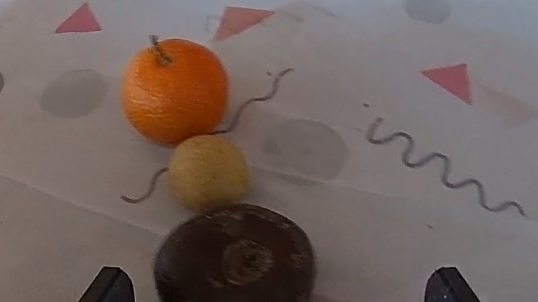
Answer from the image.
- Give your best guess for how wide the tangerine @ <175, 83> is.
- 0.038 meters
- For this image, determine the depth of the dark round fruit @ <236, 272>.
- 0.116 meters
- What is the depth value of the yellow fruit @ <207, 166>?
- 0.140 meters
